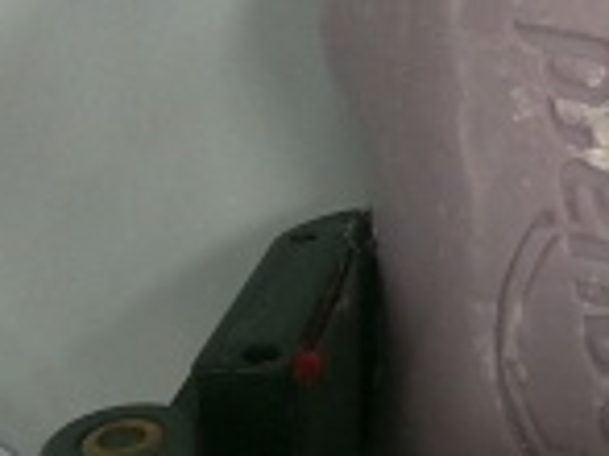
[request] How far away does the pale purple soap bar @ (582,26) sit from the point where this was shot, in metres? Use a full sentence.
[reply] The photo places the pale purple soap bar @ (582,26) at a depth of 0.074 metres.
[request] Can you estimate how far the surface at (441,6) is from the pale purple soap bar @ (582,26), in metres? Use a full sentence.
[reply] The vector from the pale purple soap bar @ (582,26) to the surface at (441,6) has a length of 0.012 metres.
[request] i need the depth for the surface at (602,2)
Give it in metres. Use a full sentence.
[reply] In camera coordinates, the surface at (602,2) has a depth of 0.074 metres.
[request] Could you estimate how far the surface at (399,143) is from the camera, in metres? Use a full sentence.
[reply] Seen from the camera, the surface at (399,143) lies at a depth of 0.080 metres.
